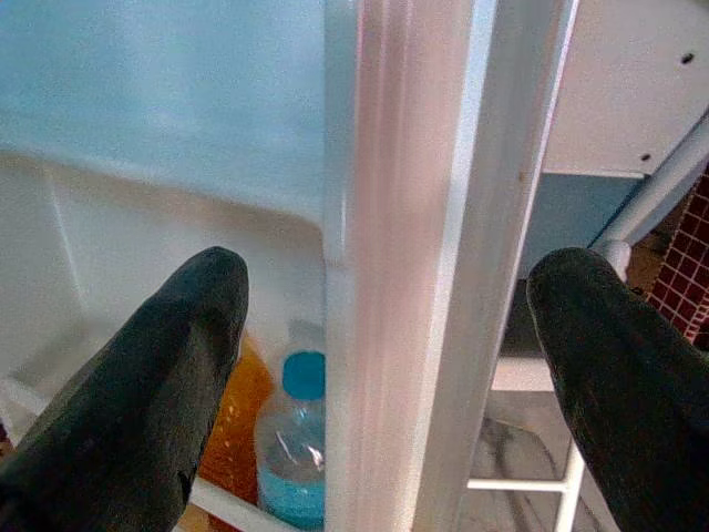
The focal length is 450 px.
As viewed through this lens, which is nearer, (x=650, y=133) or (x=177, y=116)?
(x=177, y=116)

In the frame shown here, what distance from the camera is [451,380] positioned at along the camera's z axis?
223mm

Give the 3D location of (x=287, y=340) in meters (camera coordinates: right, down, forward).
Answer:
(-0.046, 0.055, 0.307)

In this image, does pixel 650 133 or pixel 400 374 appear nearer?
pixel 400 374

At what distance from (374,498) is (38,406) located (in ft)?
0.989

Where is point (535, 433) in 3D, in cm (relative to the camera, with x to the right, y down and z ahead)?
(35.2, 33.6, 86.2)

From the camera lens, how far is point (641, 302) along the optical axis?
0.076 metres

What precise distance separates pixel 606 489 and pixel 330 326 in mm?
112

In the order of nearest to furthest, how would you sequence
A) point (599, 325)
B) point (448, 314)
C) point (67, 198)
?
point (599, 325)
point (448, 314)
point (67, 198)

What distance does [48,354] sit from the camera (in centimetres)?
39.9

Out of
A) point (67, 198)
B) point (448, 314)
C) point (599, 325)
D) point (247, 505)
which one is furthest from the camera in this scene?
point (67, 198)

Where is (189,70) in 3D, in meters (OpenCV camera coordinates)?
(-0.091, -0.105, 0.244)

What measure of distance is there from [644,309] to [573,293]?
13 mm

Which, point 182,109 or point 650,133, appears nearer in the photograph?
point 182,109

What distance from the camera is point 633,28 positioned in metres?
0.309

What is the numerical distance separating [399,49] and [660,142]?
36.8cm

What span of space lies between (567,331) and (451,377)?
145 mm

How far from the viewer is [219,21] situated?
0.224 meters

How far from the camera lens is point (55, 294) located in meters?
0.392

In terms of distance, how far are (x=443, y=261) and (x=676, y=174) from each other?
14.07 inches

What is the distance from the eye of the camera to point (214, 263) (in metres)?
0.091

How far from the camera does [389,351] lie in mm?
190

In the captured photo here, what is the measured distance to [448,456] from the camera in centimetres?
25.1
